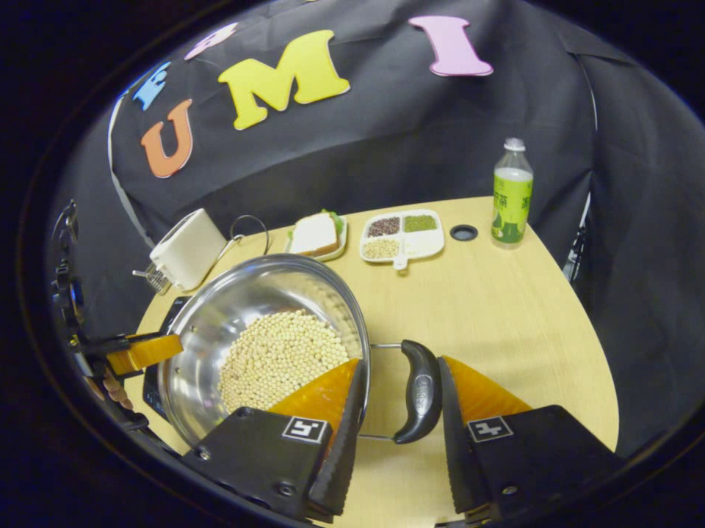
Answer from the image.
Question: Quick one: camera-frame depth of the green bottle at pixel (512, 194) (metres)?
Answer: around 0.269 metres

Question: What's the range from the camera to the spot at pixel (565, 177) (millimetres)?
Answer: around 452 millimetres

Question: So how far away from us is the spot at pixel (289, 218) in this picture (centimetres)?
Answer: around 75.2 centimetres

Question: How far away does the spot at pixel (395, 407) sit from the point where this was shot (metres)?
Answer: around 0.220 metres

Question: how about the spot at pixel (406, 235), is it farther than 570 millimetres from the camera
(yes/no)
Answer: no

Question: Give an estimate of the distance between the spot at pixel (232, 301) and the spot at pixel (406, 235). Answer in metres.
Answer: around 0.327 metres

